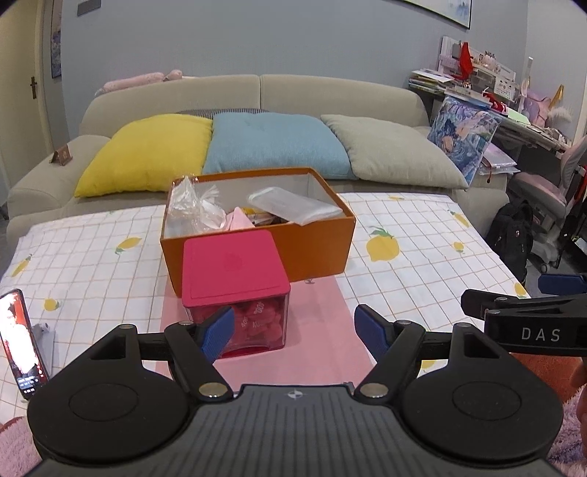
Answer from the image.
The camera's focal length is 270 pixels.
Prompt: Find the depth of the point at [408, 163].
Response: 30.0 inches

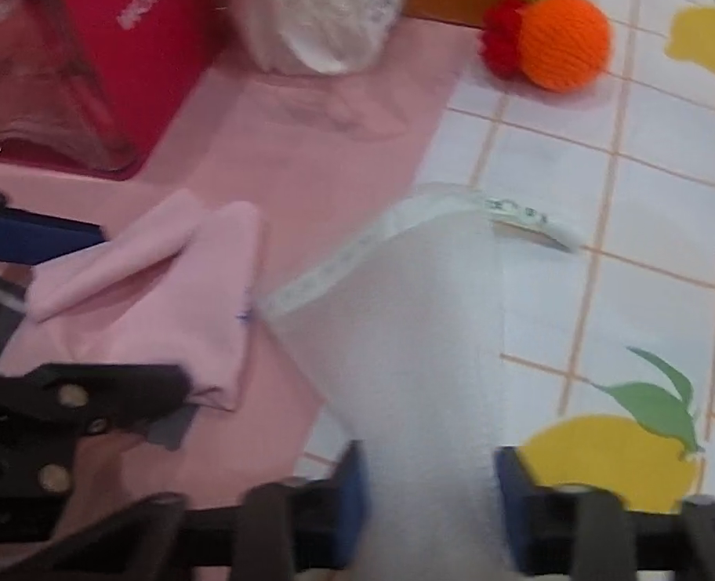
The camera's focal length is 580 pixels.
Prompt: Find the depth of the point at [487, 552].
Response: 5.3 inches

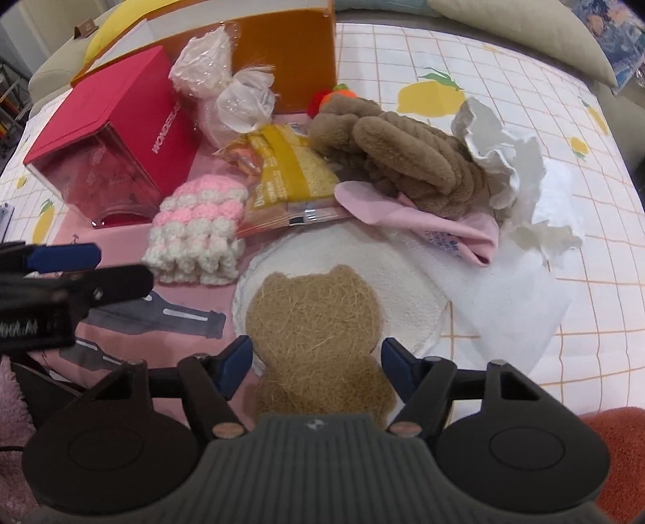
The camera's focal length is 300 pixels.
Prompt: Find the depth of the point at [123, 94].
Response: 6.0 inches

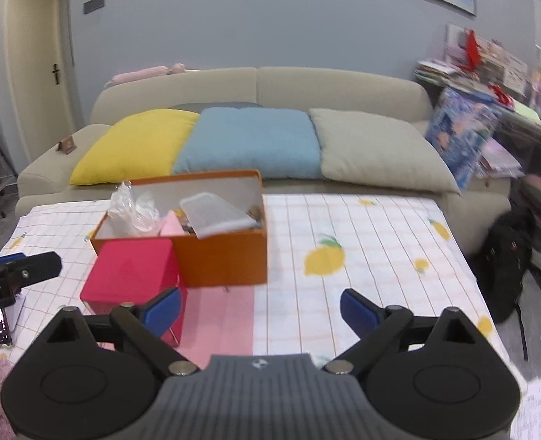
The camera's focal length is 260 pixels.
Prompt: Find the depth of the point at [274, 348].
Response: 14.1 inches

